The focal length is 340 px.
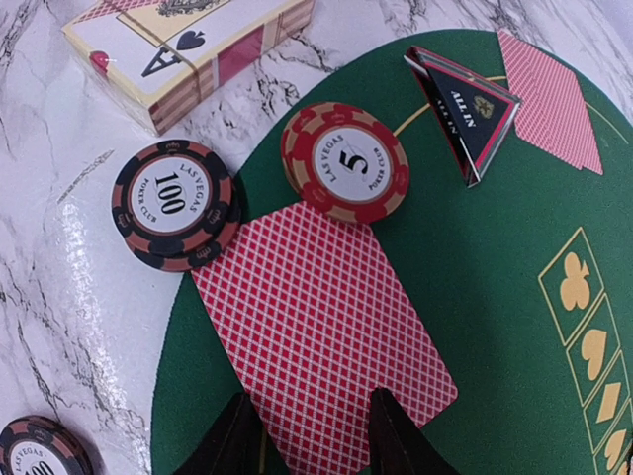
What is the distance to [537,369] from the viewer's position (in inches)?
5.02

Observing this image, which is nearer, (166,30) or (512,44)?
(166,30)

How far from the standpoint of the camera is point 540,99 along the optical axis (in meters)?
0.166

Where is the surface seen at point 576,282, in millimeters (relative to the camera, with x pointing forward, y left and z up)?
(143, -144, -25)

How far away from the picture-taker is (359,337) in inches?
4.21

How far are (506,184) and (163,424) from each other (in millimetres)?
173

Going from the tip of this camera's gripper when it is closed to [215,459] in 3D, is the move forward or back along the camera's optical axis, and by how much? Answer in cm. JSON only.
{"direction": "back", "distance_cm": 3.4}

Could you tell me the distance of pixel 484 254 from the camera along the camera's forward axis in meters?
0.131

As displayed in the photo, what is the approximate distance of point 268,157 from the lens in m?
0.119

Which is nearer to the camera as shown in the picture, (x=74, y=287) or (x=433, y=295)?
(x=74, y=287)

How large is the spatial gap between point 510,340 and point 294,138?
0.123m

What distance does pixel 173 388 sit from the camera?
0.097 m

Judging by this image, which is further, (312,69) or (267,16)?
(312,69)

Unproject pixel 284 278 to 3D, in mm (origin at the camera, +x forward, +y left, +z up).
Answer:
(108, 8, -14)

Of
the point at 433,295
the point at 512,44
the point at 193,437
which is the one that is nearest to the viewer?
the point at 193,437

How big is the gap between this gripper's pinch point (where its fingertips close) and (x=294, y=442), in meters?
0.015

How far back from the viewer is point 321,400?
0.100m

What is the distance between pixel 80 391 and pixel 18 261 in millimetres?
52

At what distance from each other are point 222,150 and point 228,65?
0.034m

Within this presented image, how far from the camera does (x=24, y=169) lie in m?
0.100

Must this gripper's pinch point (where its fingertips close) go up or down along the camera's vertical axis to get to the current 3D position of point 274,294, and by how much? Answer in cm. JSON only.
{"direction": "up", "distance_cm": 3.3}

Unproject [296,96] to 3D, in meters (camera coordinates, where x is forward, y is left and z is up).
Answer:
(0.130, 0.005, 0.056)

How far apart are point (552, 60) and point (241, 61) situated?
22.2 cm

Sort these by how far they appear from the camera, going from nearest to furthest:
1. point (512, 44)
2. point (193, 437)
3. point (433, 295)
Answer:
point (193, 437), point (433, 295), point (512, 44)

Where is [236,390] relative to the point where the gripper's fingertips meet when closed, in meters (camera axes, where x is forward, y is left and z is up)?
(0.008, 0.024, 0.002)

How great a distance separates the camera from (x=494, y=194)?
139mm

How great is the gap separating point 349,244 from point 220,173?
0.049 meters
